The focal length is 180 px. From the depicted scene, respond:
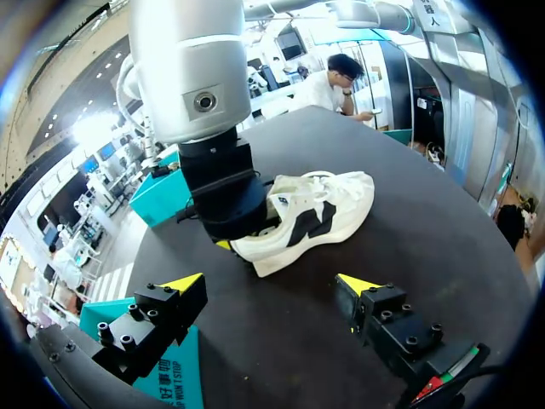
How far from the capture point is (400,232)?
0.259 metres

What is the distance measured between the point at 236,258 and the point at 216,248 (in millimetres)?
68

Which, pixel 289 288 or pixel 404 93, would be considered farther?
pixel 404 93

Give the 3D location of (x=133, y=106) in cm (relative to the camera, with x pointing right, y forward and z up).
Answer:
(-513.1, 441.0, 383.3)

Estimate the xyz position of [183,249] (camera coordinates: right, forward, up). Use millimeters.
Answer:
(-235, 438, -109)

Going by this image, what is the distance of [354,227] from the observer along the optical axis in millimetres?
279

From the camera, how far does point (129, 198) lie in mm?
4280

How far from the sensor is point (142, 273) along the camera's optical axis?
0.428m

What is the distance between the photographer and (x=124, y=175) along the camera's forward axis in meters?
4.287

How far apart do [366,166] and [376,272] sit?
0.288 meters

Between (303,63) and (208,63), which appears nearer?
(208,63)

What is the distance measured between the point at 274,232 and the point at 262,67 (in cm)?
381.8

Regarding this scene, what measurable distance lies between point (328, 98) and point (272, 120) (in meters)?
0.455

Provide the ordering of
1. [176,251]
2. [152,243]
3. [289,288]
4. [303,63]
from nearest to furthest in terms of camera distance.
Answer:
[289,288]
[176,251]
[152,243]
[303,63]

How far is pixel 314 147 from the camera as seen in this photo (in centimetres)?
57.2

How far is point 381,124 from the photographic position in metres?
1.687

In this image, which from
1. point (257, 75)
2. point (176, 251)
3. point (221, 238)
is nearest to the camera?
point (221, 238)

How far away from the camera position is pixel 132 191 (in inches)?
170.63

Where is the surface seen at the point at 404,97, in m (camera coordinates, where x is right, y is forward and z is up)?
(1.444, 1.264, 1.205)

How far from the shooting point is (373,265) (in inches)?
9.57

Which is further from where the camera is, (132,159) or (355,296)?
(132,159)

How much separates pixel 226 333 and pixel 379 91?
239.8 centimetres
